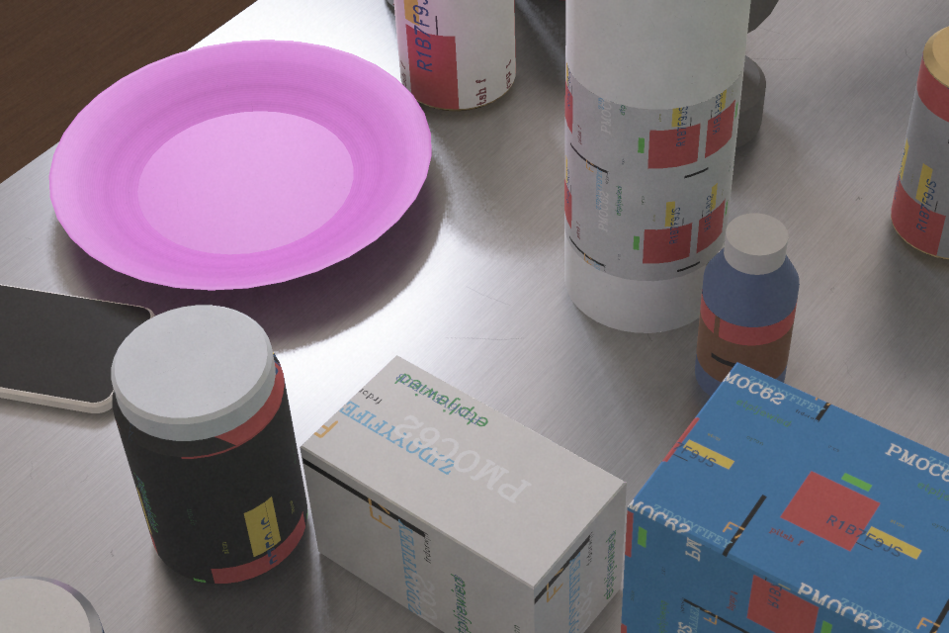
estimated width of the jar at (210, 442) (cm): 7
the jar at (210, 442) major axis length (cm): 13
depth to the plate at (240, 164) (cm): 98
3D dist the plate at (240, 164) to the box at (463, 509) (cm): 36
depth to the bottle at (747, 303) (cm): 79
